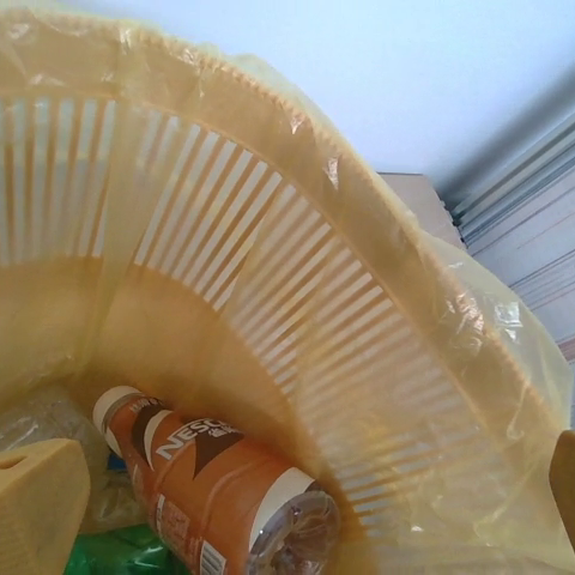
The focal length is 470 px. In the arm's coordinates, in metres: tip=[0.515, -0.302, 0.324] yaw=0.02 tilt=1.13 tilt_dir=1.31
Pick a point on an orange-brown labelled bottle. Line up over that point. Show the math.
Orange-brown labelled bottle: at (207, 479)
Spot straight below the gripper: (120, 539)
Offset right in the image ≈ 0.016 m
Offset up in the image ≈ 0.018 m
Image right, in the arm's axes = (cos(yaw), sin(yaw)) = (cos(0.02), sin(0.02)) = (1.000, 0.020)
Image up, in the arm's axes = (-sin(yaw), cos(yaw)) = (-0.020, 1.000)
Move = offset right × image right + offset up × image up = 0.016 × (1.000, 0.020) + 0.018 × (-0.020, 1.000) = (0.016, 0.018) m
New position = tip + move = (0.515, -0.302) + (0.016, 0.018) = (0.531, -0.284) m
Distance to move = √(0.016² + 0.018²) = 0.024 m
Already lined up (within 0.02 m)? 0.024 ≥ 0.02, so no
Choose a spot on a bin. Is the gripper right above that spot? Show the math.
Bin: at (291, 300)
Spot straight below the gripper: (120, 539)
Offset right in the image ≈ 0.020 m
Offset up in the image ≈ 0.072 m
Image right, in the arm's axes = (cos(yaw), sin(yaw)) = (cos(0.02), sin(0.02)) = (1.000, 0.020)
Image up, in the arm's axes = (-sin(yaw), cos(yaw)) = (-0.020, 1.000)
Move = offset right × image right + offset up × image up = 0.020 × (1.000, 0.020) + 0.072 × (-0.020, 1.000) = (0.019, 0.072) m
New position = tip + move = (0.515, -0.302) + (0.019, 0.072) = (0.534, -0.230) m
Distance to move = √(0.019² + 0.072²) = 0.074 m
Lined up (within 0.02 m)? 0.074 ≥ 0.02, so no
